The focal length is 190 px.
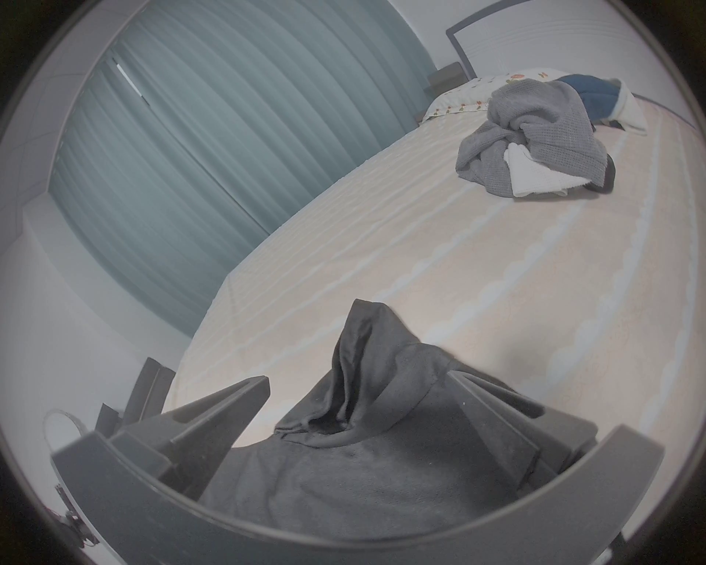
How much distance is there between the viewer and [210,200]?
42.60 inches

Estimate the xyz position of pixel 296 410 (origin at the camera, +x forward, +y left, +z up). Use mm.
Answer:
(157, 54, -121)

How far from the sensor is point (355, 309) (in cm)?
19.1

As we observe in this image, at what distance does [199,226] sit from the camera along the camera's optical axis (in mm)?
1168

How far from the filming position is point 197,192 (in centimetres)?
102.9

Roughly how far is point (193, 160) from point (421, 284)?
1578mm

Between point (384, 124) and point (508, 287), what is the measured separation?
139.4 centimetres

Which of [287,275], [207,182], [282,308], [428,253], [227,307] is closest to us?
[428,253]

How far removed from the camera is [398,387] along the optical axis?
12.6 centimetres

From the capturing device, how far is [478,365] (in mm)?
113

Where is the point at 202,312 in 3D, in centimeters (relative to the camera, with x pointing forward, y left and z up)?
(162.8, 154.4, -30.9)

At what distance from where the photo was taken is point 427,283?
185 millimetres

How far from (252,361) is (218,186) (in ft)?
4.365

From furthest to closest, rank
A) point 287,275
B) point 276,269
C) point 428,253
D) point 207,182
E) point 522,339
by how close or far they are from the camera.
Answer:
point 207,182, point 276,269, point 287,275, point 428,253, point 522,339

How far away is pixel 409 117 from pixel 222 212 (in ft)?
4.863

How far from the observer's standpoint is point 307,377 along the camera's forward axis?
193mm

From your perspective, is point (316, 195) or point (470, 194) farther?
point (316, 195)

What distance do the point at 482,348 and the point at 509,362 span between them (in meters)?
0.022

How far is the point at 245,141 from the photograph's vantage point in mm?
928

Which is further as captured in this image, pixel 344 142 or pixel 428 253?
pixel 344 142

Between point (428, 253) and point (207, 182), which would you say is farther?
point (207, 182)

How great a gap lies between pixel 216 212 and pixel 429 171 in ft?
4.615

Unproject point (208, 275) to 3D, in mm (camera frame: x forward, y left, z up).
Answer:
(1420, 1257, 60)
